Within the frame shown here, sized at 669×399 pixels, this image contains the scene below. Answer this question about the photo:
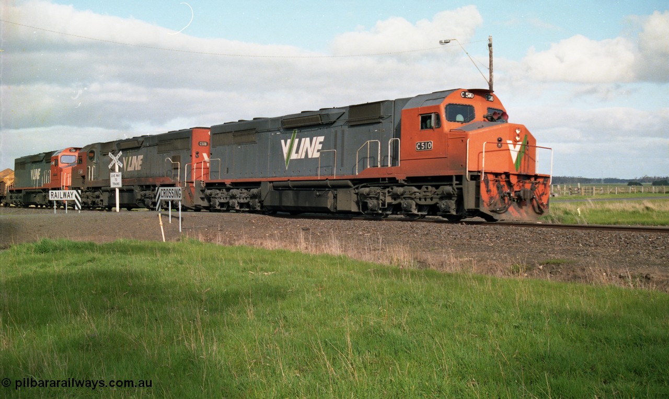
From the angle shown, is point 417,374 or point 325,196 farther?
point 325,196

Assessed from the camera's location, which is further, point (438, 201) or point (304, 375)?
point (438, 201)

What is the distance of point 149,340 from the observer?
5.04 metres

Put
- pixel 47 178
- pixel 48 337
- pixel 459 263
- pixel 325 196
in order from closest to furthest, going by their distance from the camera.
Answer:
1. pixel 48 337
2. pixel 459 263
3. pixel 325 196
4. pixel 47 178

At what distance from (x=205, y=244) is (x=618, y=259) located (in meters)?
8.94

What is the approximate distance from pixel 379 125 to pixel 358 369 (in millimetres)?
14431

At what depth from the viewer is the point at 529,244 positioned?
12.0 meters

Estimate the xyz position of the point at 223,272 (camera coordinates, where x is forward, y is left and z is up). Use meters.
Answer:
(8.62, 1.79, -1.18)

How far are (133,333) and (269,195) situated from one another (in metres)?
16.9

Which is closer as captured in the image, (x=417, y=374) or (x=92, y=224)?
(x=417, y=374)

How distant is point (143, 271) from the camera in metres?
8.65

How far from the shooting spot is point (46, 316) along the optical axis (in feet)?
19.8

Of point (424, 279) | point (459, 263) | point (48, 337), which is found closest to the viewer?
point (48, 337)

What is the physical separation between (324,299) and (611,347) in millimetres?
3229

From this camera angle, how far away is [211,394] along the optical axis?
388cm

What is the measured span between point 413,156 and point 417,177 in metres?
0.69

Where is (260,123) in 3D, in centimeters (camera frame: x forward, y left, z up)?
(2323, 324, 331)

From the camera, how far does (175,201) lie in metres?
27.2

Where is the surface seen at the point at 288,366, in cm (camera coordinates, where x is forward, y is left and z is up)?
(441, 38, -138)

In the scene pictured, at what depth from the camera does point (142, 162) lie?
3064 cm

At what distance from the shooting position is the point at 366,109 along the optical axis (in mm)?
18484

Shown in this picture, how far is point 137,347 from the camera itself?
4848mm

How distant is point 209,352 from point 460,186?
12018mm
